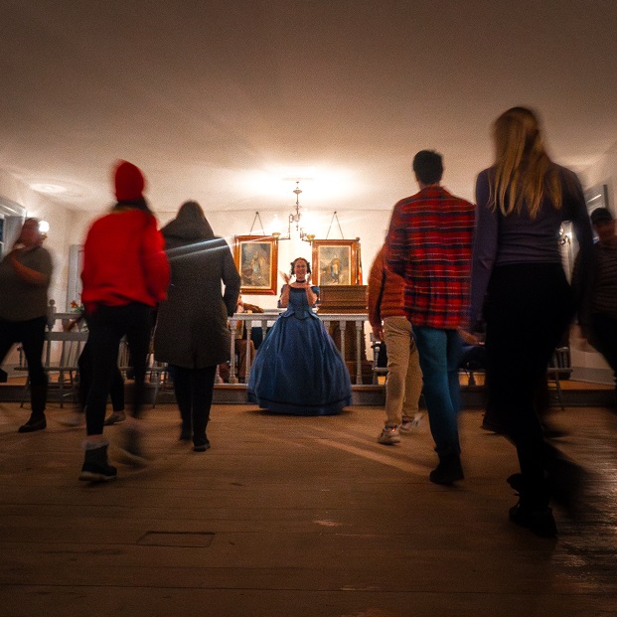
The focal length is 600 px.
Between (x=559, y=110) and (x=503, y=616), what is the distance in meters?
6.28

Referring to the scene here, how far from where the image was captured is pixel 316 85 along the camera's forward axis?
18.9 feet

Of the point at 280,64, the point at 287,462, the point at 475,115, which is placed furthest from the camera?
the point at 475,115

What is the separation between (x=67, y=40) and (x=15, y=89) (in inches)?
51.5

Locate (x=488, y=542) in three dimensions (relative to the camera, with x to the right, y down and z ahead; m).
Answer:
(0.48, 0.63, 1.65)

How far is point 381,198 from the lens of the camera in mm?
10527

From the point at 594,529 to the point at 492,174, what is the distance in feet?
3.57

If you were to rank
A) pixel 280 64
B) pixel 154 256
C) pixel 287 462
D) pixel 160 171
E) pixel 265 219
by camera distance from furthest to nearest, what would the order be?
pixel 265 219 > pixel 160 171 > pixel 280 64 > pixel 287 462 > pixel 154 256

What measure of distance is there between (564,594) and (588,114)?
6365 mm

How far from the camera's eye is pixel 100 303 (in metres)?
2.38

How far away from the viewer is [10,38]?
4792 mm

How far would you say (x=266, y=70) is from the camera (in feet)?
17.8

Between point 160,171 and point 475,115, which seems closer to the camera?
point 475,115

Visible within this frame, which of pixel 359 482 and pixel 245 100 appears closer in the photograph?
pixel 359 482

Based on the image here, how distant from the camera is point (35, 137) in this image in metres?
7.16

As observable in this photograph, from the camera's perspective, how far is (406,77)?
5.58 m

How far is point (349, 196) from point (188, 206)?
24.2 feet

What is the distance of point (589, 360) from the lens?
8.17 metres

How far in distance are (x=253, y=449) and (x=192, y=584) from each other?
190 cm

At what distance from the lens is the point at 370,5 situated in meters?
4.38

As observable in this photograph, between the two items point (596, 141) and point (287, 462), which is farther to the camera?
point (596, 141)

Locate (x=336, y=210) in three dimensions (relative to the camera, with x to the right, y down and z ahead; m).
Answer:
(0.53, -1.89, 11.38)

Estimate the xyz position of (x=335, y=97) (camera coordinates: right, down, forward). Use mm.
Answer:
(275, -2162, 6030)
